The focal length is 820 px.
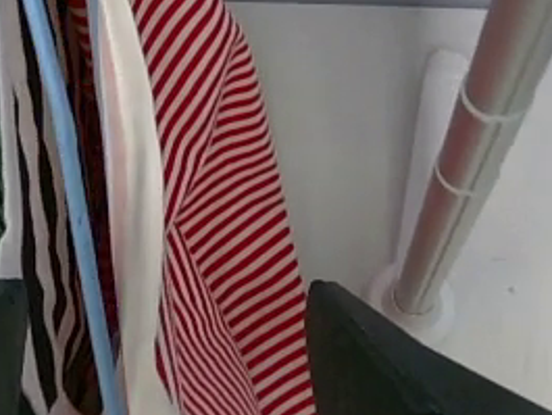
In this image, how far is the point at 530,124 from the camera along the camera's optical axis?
23.57 inches

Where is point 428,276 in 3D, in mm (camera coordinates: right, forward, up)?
(76, 429, -35)

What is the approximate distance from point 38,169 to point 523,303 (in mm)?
406

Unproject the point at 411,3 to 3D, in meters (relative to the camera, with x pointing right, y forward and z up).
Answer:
(0.101, 0.633, 0.155)

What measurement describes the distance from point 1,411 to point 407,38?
0.542 metres

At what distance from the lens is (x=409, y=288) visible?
0.469m

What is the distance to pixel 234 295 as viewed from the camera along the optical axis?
46.9cm

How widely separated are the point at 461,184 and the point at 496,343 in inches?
10.58

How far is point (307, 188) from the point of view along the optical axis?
0.584m

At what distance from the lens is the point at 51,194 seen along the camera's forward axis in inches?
9.20

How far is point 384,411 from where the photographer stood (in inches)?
3.81

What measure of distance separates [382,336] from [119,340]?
0.396 feet

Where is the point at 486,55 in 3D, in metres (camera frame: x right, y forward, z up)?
(0.058, 0.234, 0.042)

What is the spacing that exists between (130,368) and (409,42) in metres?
0.459

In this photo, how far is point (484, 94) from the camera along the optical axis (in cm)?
24.8

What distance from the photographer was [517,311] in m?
0.554

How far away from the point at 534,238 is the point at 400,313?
0.378ft

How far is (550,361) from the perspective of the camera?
54.4 cm
